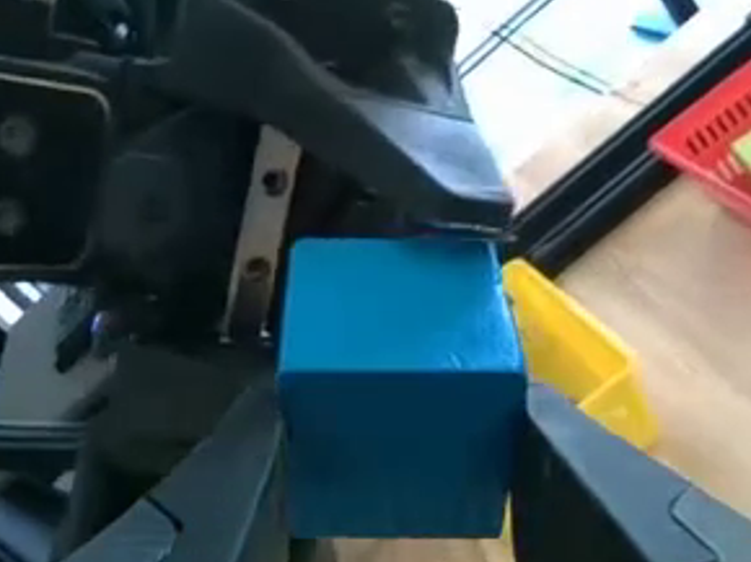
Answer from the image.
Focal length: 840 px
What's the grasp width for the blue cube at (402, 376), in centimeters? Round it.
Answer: 3
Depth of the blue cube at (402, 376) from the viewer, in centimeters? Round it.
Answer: 10
